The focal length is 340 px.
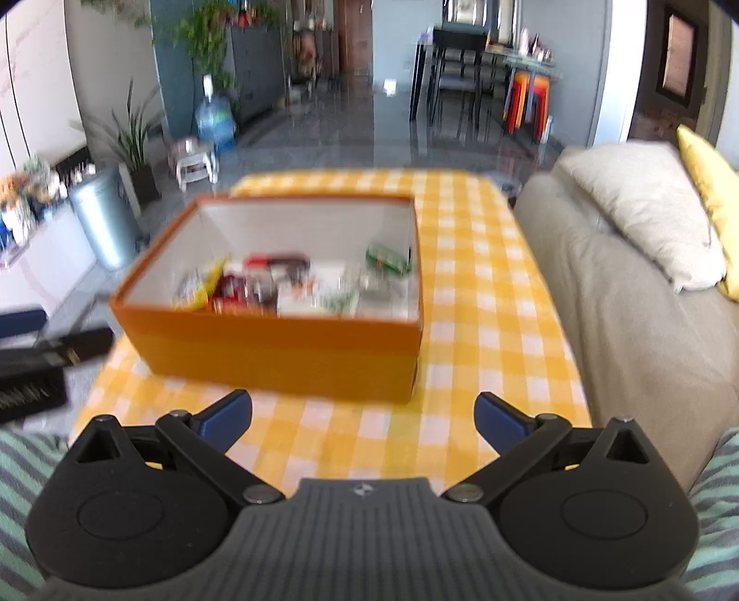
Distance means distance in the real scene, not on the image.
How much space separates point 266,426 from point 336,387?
0.254 feet

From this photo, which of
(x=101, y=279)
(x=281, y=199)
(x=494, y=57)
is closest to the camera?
(x=281, y=199)

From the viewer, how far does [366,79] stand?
166.34 inches

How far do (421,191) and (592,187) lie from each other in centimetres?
36.9

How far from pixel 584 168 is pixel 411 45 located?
13.841 feet

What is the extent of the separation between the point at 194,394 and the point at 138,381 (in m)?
0.083

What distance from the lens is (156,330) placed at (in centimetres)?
27.6

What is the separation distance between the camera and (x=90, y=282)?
1.114 meters

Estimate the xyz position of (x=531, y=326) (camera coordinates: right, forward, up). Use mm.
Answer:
(202, 387, -18)

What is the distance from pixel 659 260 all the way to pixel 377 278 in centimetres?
52.7

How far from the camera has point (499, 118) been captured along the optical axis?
2.819 meters

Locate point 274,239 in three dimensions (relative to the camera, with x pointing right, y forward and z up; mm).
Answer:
(-122, 443, 96)

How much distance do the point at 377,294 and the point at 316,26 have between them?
5.484 meters

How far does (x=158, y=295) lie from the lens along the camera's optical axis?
1.127ft

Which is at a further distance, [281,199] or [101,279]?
[101,279]

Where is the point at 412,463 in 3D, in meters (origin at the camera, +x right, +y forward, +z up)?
(0.040, 0.277, -0.131)

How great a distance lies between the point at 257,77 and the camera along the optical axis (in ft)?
7.843

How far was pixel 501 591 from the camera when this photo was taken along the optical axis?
0.032 m

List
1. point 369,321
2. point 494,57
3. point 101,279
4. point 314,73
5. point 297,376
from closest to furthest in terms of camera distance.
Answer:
1. point 369,321
2. point 297,376
3. point 101,279
4. point 494,57
5. point 314,73

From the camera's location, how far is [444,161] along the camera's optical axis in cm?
188.4

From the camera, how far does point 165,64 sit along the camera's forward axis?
157.8 cm

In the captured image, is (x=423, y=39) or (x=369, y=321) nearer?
(x=369, y=321)

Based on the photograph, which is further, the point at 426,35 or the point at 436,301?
the point at 426,35
